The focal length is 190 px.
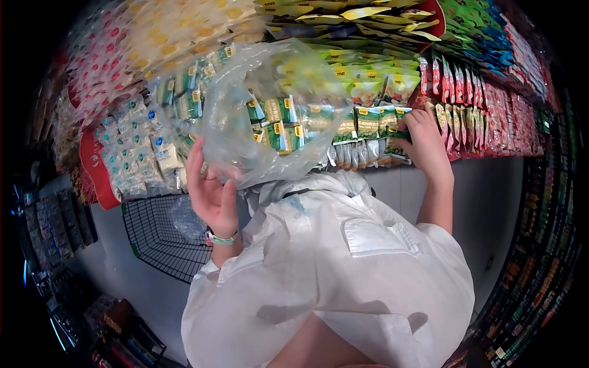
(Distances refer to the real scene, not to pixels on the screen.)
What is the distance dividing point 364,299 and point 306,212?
0.569 feet

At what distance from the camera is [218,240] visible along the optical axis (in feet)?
0.934

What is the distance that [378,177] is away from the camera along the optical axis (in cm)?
131.3

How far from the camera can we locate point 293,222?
0.982 feet

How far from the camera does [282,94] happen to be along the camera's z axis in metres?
0.327

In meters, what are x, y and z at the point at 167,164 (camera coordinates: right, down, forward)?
(-0.307, -0.070, 0.352)

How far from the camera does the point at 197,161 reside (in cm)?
18.9

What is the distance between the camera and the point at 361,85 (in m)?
0.303

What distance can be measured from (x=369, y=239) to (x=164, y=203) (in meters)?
1.195

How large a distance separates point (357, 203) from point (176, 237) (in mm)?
1165

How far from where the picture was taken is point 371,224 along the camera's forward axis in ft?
0.821

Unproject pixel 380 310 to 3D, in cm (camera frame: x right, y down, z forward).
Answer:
(8.1, 11.7, 15.3)

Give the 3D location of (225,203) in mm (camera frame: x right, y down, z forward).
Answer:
(-97, 11, 232)

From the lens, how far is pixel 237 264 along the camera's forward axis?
0.250 m

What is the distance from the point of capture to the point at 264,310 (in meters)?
0.178

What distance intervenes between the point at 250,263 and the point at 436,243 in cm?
29.7
